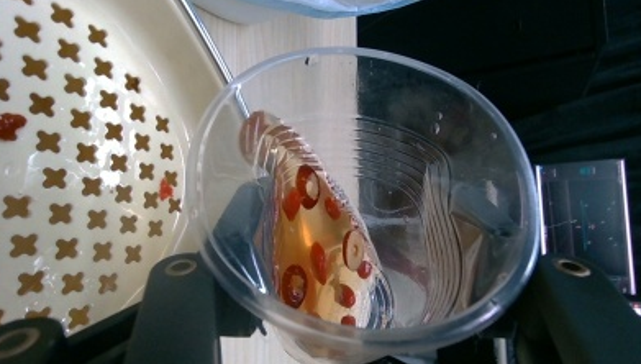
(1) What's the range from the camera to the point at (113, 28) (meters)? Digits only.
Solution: 0.126
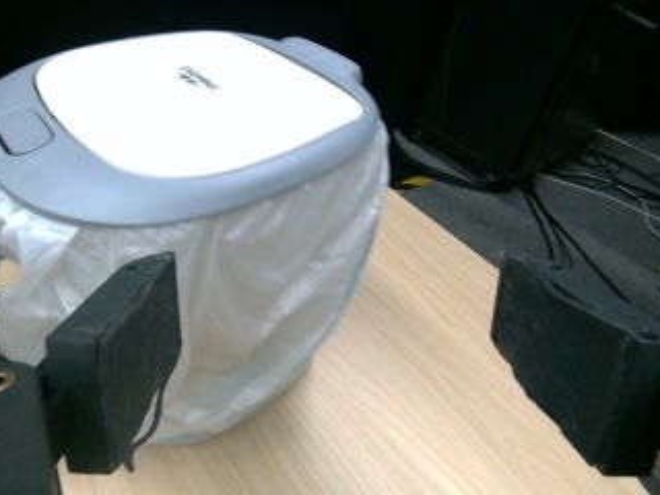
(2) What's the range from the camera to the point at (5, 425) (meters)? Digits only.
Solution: 0.050
